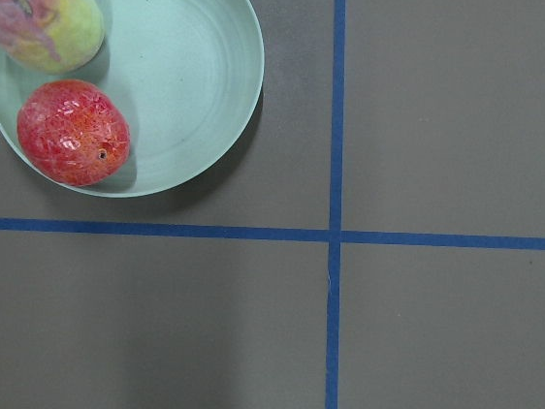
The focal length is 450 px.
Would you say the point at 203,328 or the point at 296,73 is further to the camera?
the point at 296,73

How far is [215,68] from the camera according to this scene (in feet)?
1.283

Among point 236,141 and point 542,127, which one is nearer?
point 236,141

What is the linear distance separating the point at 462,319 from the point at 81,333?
317mm

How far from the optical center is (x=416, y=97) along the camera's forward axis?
39.9cm

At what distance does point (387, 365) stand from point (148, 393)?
197 mm

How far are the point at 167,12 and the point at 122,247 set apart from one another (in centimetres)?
21.2

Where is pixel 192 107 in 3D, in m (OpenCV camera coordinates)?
(-0.070, -0.085, 0.387)

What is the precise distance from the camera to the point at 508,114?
0.400 meters

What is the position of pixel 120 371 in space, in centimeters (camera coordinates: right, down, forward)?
(-12.5, 13.8, 36.4)

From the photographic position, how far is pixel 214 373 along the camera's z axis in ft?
1.202

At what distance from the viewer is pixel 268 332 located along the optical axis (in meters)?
0.371

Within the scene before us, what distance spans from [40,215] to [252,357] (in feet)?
0.709

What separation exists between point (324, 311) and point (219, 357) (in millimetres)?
95

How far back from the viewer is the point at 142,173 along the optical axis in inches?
14.66

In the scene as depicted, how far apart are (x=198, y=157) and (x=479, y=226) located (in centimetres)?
24.7

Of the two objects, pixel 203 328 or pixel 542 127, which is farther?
pixel 542 127

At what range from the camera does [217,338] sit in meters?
0.370

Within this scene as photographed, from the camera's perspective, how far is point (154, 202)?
14.99 inches

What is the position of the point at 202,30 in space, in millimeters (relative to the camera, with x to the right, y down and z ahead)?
(-62, -154, 394)

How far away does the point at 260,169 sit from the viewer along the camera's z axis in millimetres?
387
